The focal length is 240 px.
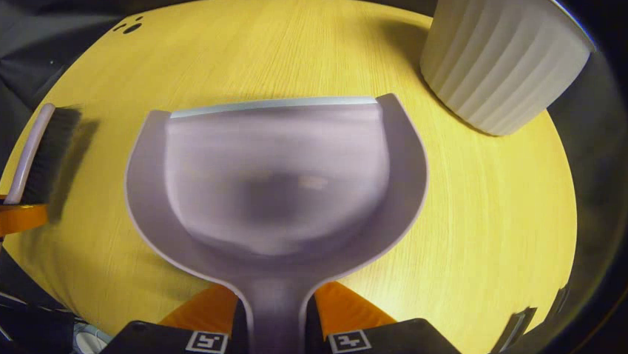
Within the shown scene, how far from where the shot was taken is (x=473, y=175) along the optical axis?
18.4 cm

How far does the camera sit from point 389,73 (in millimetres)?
226

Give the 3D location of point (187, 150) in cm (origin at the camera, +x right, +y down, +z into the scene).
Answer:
(-9.9, -2.3, 16.6)

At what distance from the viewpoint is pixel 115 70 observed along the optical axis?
0.215 meters

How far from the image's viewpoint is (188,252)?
0.406 feet

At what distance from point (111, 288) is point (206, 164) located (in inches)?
6.01

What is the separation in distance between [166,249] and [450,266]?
0.658 ft

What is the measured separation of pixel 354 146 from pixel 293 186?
57 millimetres

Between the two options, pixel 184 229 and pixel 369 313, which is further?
pixel 184 229

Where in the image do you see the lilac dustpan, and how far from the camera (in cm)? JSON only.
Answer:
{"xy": [275, 186], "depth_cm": 16.5}

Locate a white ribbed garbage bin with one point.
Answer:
[496,53]

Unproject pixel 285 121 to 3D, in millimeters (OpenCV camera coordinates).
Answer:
(-21, -48, 174)

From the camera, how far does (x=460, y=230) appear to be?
0.164 meters

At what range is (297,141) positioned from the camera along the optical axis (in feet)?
0.570

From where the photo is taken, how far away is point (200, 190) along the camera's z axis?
15.9 centimetres

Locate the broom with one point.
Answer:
(38, 149)

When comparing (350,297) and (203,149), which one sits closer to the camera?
(350,297)

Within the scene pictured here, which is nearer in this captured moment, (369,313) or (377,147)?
(369,313)

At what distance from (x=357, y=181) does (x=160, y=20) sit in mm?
456

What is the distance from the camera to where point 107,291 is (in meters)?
0.118
